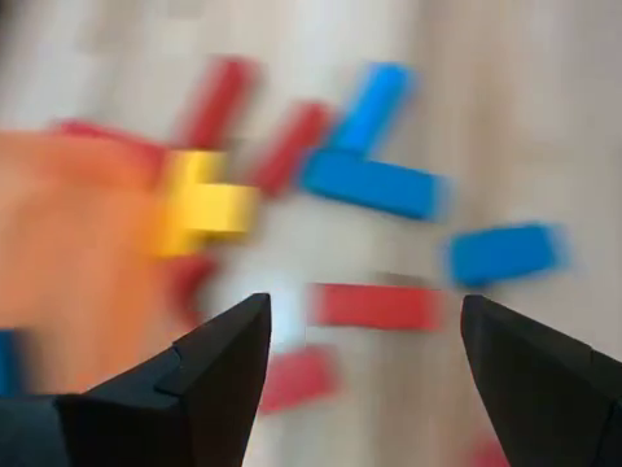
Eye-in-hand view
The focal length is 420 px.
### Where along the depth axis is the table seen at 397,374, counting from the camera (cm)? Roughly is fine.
I'd estimate 26 centimeters.

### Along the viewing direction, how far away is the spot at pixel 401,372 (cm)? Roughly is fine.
The depth is 26 centimeters.

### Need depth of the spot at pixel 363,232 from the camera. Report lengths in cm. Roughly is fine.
The camera is 28 centimeters from the spot at pixel 363,232.

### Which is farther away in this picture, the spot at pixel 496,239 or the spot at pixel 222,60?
The spot at pixel 222,60 is the farther one.

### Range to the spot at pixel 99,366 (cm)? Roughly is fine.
Roughly 26 centimeters.

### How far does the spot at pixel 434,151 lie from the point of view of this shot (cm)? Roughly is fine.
About 29 centimeters from the camera.

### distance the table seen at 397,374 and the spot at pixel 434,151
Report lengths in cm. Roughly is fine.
The distance is about 15 centimeters.

